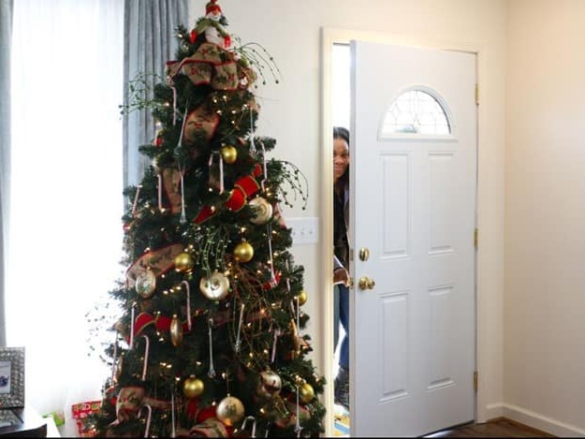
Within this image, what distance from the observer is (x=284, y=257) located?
261 cm

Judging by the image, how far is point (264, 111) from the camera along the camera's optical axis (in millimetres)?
3388

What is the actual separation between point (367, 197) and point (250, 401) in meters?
1.44

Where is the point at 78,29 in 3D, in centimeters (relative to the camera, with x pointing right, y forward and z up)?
(-90, 298, 80)

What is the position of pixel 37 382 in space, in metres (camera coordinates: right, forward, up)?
(-1.07, 2.98, -0.68)

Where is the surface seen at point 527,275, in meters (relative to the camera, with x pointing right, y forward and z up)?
(1.35, 4.06, -0.32)

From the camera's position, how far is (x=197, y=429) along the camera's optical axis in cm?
229

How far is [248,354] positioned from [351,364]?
3.96 feet

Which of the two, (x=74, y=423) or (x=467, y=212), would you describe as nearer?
(x=74, y=423)

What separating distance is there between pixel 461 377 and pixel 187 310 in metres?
2.18

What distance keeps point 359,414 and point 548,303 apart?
1.26 metres

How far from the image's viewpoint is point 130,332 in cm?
246

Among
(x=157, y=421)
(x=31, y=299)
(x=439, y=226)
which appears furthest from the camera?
(x=439, y=226)

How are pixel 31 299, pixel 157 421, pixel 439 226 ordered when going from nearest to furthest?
pixel 157 421 < pixel 31 299 < pixel 439 226

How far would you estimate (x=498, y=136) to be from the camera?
4152 mm

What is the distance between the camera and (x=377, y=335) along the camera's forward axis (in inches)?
143

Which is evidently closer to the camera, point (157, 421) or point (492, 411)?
point (157, 421)

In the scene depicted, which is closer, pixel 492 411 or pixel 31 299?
pixel 31 299

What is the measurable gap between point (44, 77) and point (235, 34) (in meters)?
0.88

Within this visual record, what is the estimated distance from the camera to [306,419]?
8.13 ft

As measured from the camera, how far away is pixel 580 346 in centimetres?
377

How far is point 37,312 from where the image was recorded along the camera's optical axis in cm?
295

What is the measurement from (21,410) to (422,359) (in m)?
2.06
